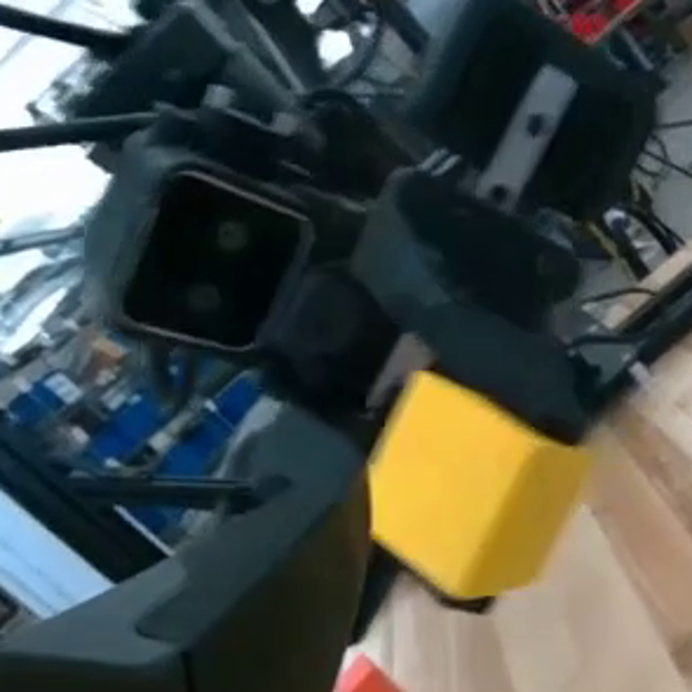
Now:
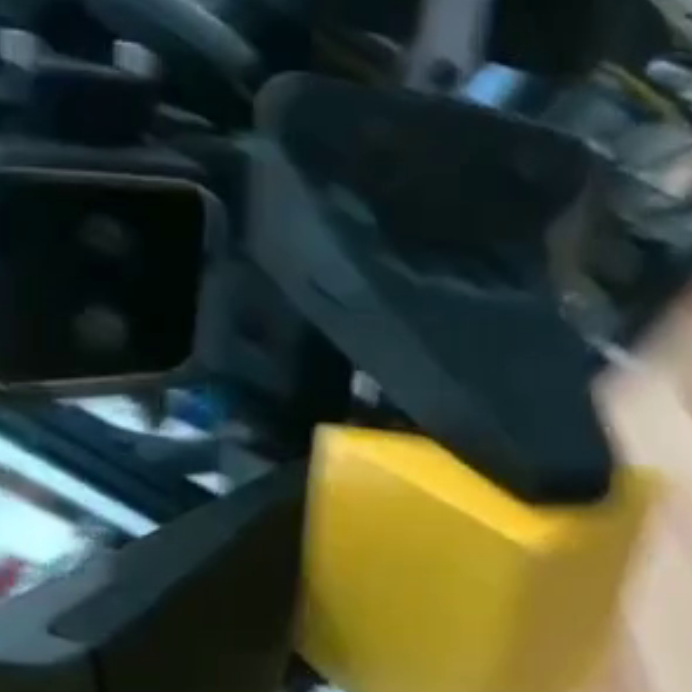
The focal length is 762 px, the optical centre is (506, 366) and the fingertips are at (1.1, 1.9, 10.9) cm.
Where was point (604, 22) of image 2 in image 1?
[610, 182]
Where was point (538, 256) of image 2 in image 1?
[540, 323]
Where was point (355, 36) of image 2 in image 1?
[418, 149]
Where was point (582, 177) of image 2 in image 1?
[577, 281]
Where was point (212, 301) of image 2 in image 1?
[284, 300]
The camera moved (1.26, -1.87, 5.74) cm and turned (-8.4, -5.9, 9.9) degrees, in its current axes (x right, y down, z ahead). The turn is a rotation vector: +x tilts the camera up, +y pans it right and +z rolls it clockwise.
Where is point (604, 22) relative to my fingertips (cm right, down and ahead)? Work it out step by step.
Match in image 1: (610, 182)
Lens distortion: too large to triangulate
Depth ≈ 13.7 cm
Right of the camera = (x − centre x) × depth ÷ focal length = (604 − 506) × 13.7 ÷ 762 = 1.8 cm
Down from the camera = (y − centre y) × depth ÷ focal length = (22 − 366) × 13.7 ÷ 762 = -6.2 cm
From the fingertips = (right, down, depth) − fingertips = (1.8, -6.2, 13.7) − (1.1, 1.9, 10.9) = (0.7, -8.1, 2.8) cm
Between the fingers? no
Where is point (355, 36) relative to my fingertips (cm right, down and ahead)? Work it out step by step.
Match in image 1: (418, 149)
Lens distortion: small
With the camera's turn undone = (418, 149) rotated by (8.4, 5.9, -9.9) degrees = (447, 38)
Disparity in x = 447 − 355 = 92 px
Pixels from centre = 447 − 506 = -59 px
Depth = (focal length × move right − pixels from centre × move ahead) ÷ disparity = (762 × 1.26 − (-59) × 5.74) ÷ 92 = (960.12 − (-338.66)) ÷ 92 = 1298.78 ÷ 92 = 14.1 cm
Right of the camera = (x − centre x) × depth ÷ focal length = (355 − 506) × 14.1 ÷ 762 = -2.8 cm
Down from the camera = (y − centre y) × depth ÷ focal length = (36 − 366) × 14.1 ÷ 762 = -6.1 cm
From the fingertips = (right, down, depth) − fingertips = (-2.8, -6.1, 14.1) − (1.1, 1.9, 10.9) = (-3.9, -8.0, 3.2) cm
Between the fingers? no
